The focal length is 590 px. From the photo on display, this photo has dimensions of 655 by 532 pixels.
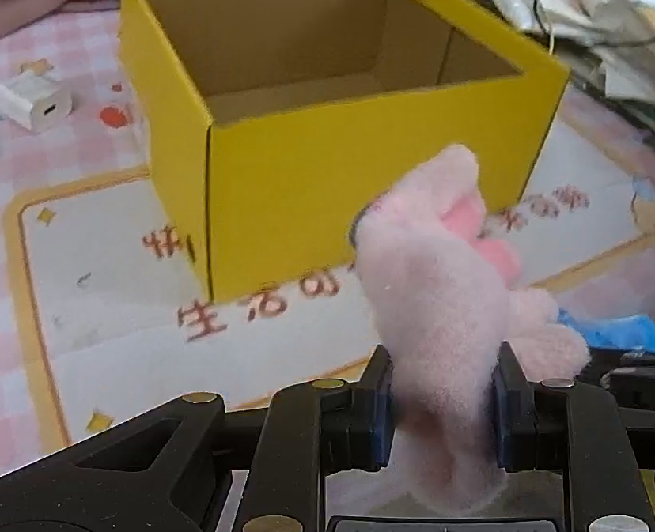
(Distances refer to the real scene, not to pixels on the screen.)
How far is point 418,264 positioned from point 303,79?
0.381 meters

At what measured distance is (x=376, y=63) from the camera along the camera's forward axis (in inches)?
20.22

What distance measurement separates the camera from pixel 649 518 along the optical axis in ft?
0.190

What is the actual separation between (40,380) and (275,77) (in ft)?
1.016

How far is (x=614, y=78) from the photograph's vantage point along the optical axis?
22.02 inches

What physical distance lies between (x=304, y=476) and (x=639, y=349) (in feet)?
0.540

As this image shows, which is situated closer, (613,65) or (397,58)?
(397,58)

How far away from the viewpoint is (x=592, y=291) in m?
0.370

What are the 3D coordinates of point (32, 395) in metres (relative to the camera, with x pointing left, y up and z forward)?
(0.150, -0.066, 0.266)

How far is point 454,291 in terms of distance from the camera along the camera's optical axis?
0.138 m

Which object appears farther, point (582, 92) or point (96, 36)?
point (582, 92)

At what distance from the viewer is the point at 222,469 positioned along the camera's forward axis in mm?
95

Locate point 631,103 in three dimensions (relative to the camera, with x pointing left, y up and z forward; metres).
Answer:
(-0.323, 0.175, 0.558)

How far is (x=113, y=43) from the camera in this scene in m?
0.520

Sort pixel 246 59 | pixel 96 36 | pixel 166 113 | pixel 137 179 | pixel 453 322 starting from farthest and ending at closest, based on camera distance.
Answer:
pixel 96 36
pixel 246 59
pixel 137 179
pixel 166 113
pixel 453 322

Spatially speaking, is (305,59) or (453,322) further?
(305,59)

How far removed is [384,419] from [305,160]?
0.611 feet

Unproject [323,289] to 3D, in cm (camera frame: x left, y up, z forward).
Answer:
(0.2, -1.4, 34.2)

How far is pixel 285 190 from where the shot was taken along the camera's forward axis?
283 mm

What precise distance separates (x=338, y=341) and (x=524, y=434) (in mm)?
227

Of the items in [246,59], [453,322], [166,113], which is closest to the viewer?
[453,322]

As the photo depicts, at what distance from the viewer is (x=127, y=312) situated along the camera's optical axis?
0.311 meters

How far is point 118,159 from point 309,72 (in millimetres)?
184
